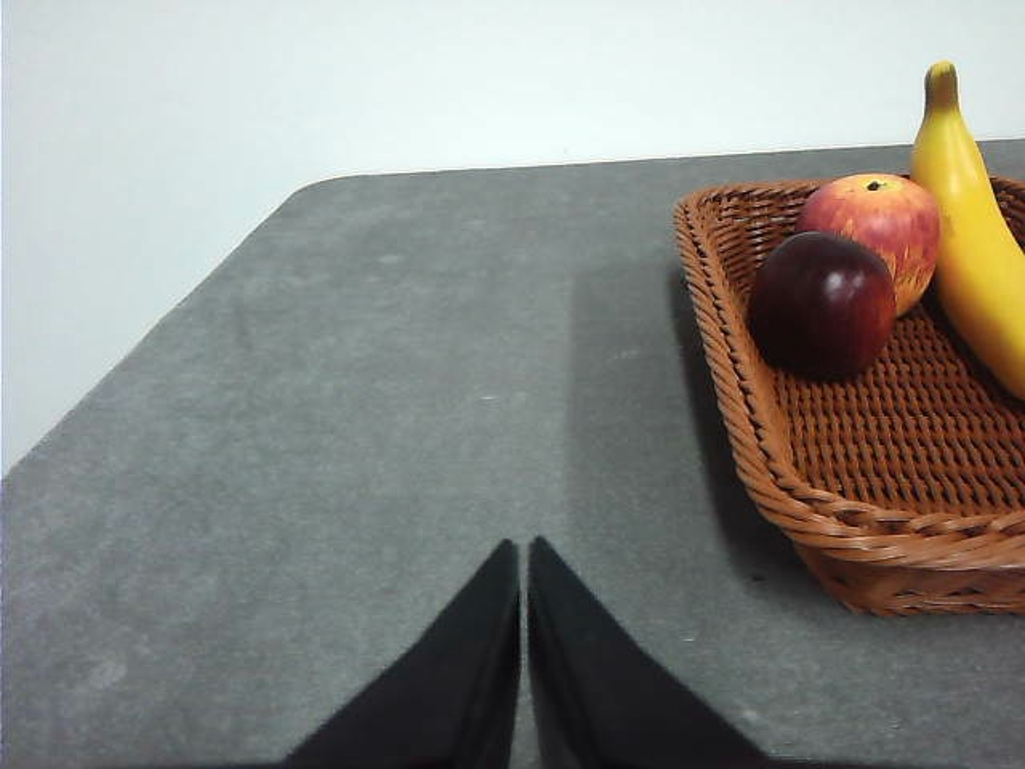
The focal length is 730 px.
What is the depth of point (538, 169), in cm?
70.5
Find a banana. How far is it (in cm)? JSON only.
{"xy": [969, 241], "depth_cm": 35.9}
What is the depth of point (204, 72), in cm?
67.2
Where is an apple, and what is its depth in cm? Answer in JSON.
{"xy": [873, 225], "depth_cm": 35.0}
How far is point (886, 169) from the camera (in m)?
0.624
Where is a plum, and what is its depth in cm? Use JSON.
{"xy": [820, 306], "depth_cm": 31.7}
